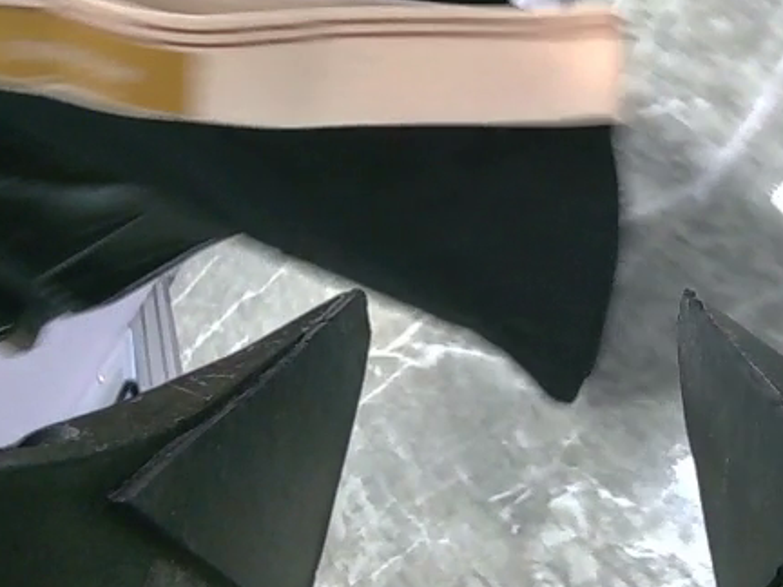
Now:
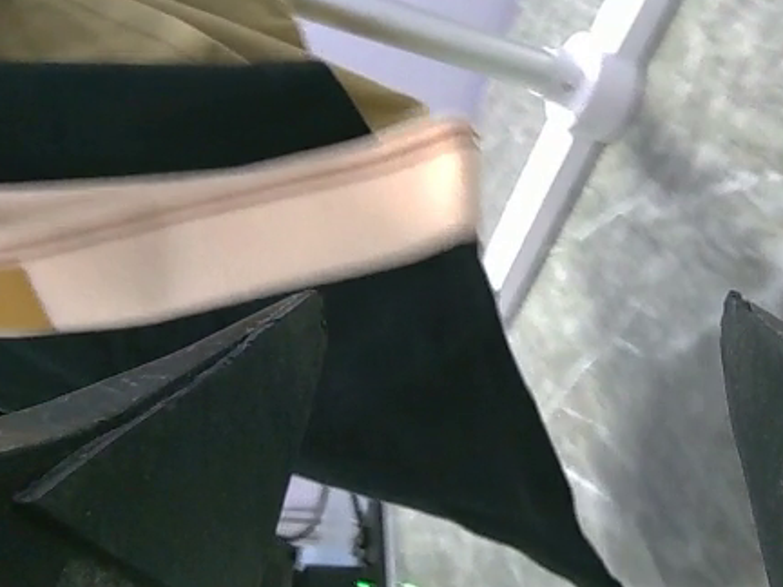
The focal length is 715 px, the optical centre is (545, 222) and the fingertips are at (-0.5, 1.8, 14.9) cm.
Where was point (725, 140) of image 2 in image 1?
[652, 75]
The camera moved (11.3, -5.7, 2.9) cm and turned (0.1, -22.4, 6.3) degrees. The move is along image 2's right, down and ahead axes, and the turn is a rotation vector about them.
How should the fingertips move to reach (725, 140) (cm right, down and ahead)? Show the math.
Match in image 1: (652, 75)
Lens distortion: small
Corrected for the turn = (652, 75) rotated by (-0.1, 22.4, -6.3) degrees = (951, 25)
Disparity in x = 951 − 725 = 226 px
Pixels from centre = 951 − 545 = 406 px
Depth = (focal length × move right − pixels from centre × move ahead) / disparity = (715 × 11.3 − 406 × 2.9) / 226 = (8079.5 − 1177.4) / 226 = 6902.1 / 226 = 30.5 cm
Right of the camera = (x − centre x) × depth / focal length = (725 − 545) × 30.5 / 715 = 7.7 cm
Down from the camera = (y − centre y) × depth / focal length = (140 − 222) × 30.5 / 715 = -3.5 cm
Offset = (right, down, depth) − fingertips = (7.7, -3.5, 30.5) − (-0.5, 1.8, 14.9) = (8.2, -5.3, 15.6) cm
Would the fingertips close on that exact spot? no
